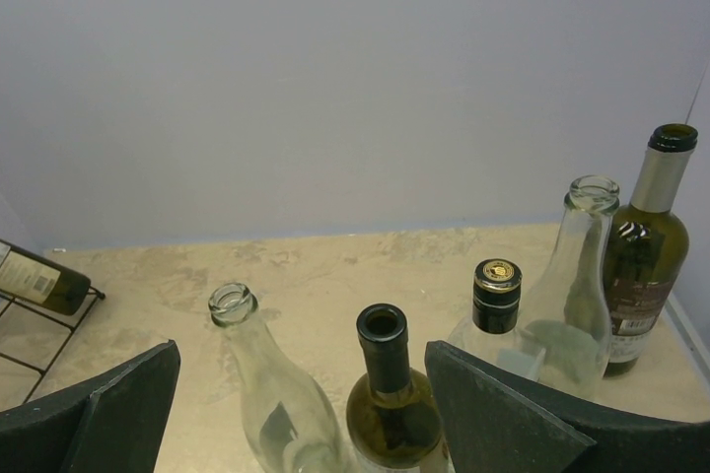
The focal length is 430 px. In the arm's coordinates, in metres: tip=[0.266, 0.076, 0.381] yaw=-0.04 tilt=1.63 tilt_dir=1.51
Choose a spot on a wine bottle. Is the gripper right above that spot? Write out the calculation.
Wine bottle: pixel (647, 248)
Where the gripper would land: below the image
Error right in the image ≈ 0.270 m
Error up in the image ≈ 0.189 m
Image right, in the arm's axes = (cos(yaw), sin(yaw)) = (cos(-0.04), sin(-0.04)) = (0.999, -0.040)
Image up, in the arm's axes = (-sin(yaw), cos(yaw)) = (0.040, 0.999)
Move = error right × image right + error up × image up = 0.270 × (0.999, -0.040) + 0.189 × (0.040, 0.999) = (0.277, 0.178) m
Target = tip + move = (0.266, 0.076) + (0.277, 0.178) = (0.543, 0.254) m
Distance to move = √(0.277² + 0.178²) = 0.329 m
Lined up (within 0.02 m)? 0.329 ≥ 0.02, so no
